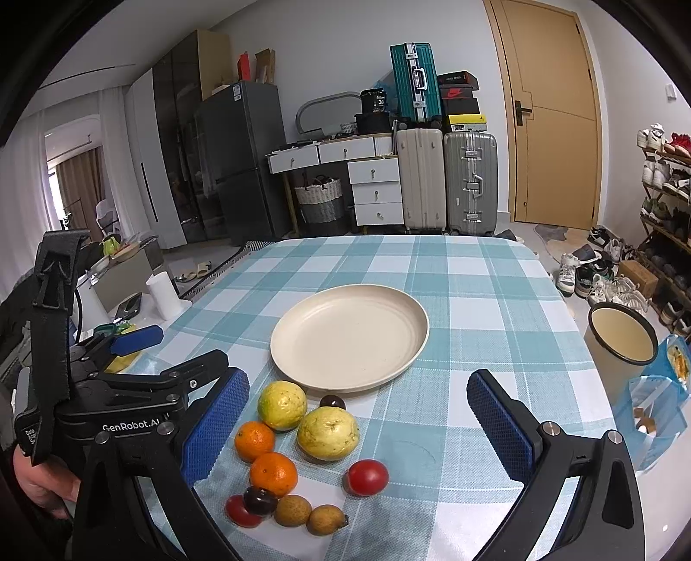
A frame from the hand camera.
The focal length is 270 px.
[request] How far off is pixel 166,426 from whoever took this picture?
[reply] 0.06 metres
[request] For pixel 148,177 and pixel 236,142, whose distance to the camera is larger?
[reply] pixel 148,177
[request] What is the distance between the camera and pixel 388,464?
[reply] 0.19 metres
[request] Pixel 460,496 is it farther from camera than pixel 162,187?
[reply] nope
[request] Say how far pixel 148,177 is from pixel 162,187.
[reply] 0.33 metres
